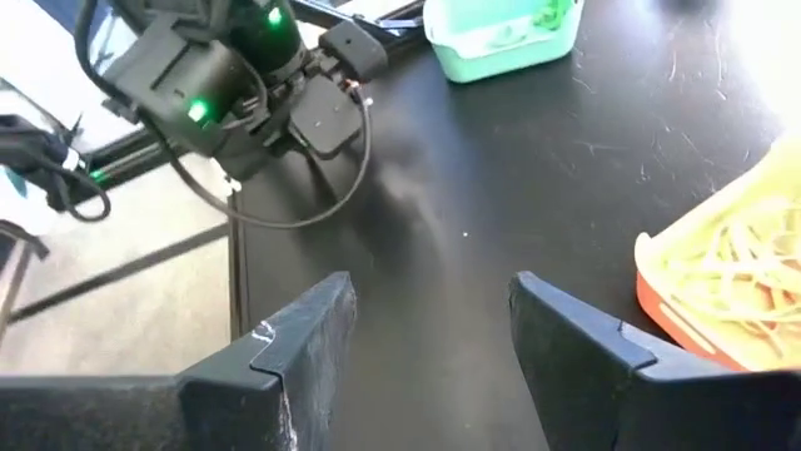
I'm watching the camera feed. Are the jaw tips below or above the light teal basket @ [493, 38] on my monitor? below
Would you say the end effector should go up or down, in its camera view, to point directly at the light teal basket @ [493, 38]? up
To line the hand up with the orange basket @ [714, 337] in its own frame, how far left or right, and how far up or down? 15.5 centimeters to the right / 7.4 centimeters down
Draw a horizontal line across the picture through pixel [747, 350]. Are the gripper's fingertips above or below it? above
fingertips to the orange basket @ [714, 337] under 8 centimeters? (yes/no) no
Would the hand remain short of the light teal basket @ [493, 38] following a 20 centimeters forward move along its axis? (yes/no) yes
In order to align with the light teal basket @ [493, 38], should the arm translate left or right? right
